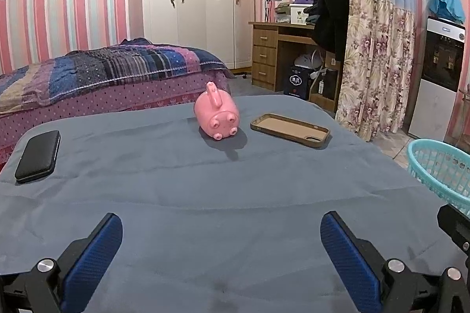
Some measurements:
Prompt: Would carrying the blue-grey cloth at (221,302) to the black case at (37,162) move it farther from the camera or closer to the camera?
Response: Farther.

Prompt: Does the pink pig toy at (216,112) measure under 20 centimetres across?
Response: Yep.

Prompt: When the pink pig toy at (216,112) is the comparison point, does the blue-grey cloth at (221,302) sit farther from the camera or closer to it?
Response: Closer.

